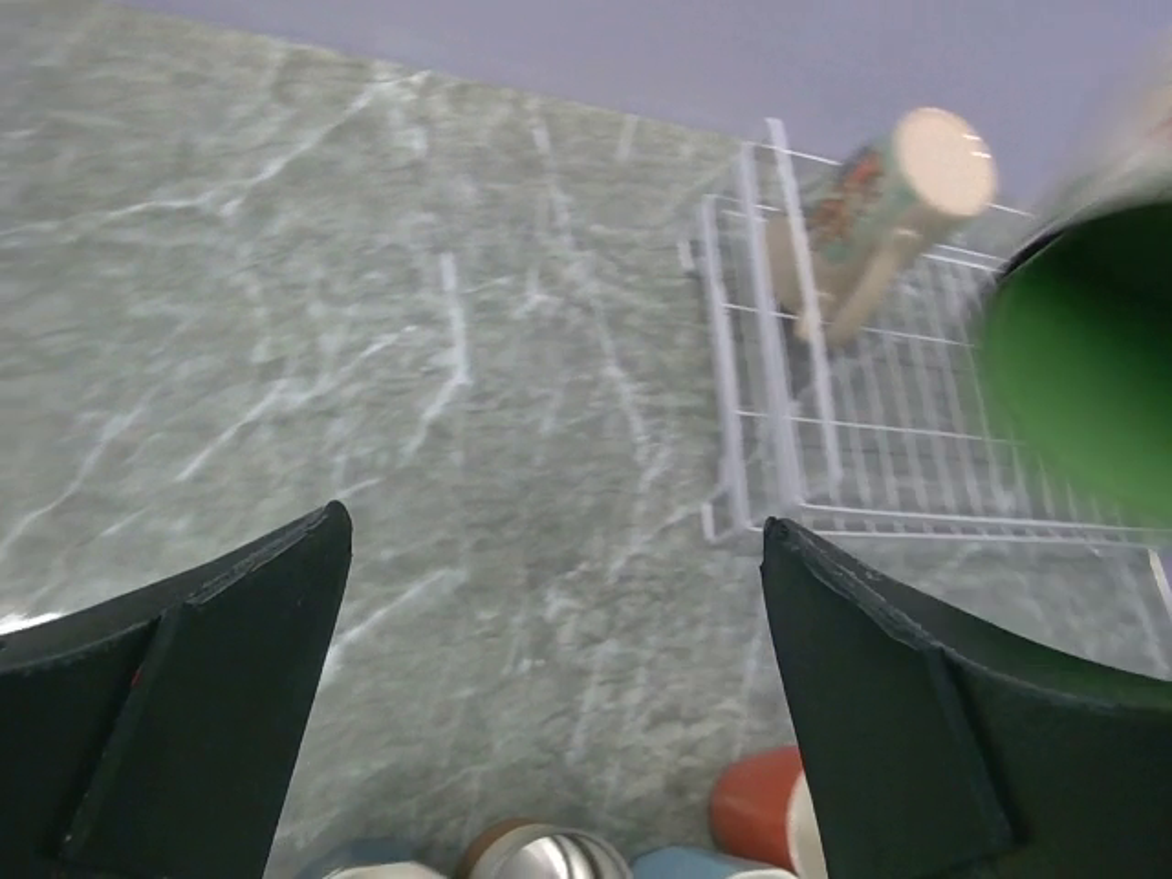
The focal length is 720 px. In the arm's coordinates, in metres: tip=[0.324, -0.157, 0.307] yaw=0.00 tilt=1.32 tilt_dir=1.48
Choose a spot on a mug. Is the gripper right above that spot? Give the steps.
Mug: pixel (922, 182)
Spot straight below the gripper: (382, 674)
Gap right in the picture ≈ 0.248 m
Gap up in the picture ≈ 0.268 m
Picture right, in the arm's axes = (cos(yaw), sin(yaw)) = (cos(0.00), sin(0.00)) = (1.000, 0.000)
Picture up, in the arm's axes = (-sin(yaw), cos(yaw)) = (0.000, 1.000)
Move = gap right × picture right + gap up × picture up = 0.248 × (1.000, 0.000) + 0.268 × (0.000, 1.000) = (0.248, 0.268) m
Target = tip + move = (0.324, -0.157) + (0.248, 0.268) = (0.572, 0.111) m
Length of the move = √(0.248² + 0.268²) = 0.365 m
Lined up (within 0.02 m)? 0.365 ≥ 0.02, so no
